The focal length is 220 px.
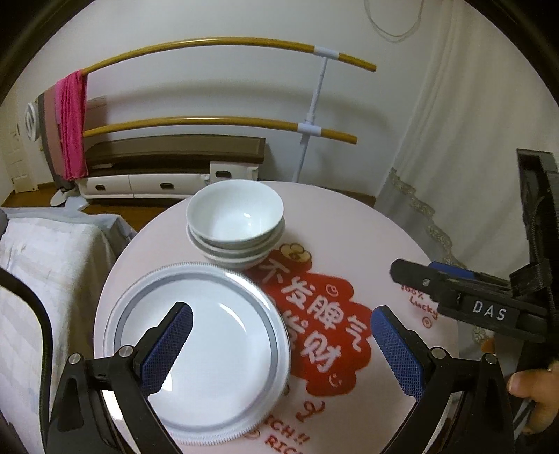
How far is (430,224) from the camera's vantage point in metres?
1.050

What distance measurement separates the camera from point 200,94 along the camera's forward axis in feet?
3.816

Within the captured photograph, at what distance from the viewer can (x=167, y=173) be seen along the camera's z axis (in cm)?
125.0

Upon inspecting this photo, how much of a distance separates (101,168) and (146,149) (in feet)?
1.455

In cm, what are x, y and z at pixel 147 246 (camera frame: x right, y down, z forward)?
(-23.8, 0.4, 34.5)

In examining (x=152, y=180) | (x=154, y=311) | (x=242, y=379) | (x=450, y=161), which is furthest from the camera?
(x=152, y=180)

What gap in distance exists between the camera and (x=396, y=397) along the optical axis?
23.6 cm

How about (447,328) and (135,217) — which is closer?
(447,328)

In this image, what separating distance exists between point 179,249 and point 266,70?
1.339 metres

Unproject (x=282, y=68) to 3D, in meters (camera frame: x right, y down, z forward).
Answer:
(0.014, -1.118, 1.080)

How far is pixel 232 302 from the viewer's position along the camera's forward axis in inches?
11.65

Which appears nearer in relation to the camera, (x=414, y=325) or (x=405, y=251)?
(x=414, y=325)

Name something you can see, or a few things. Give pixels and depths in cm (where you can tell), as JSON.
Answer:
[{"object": "rack", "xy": [309, 129], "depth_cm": 110.7}, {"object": "bed", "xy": [52, 262]}, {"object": "pink cloth", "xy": [73, 126]}]

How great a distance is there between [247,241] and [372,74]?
1.559 metres

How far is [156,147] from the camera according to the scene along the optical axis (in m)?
1.205

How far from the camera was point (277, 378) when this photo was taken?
0.226m

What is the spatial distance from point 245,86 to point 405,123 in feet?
3.998

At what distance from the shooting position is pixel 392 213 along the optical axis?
1428 mm
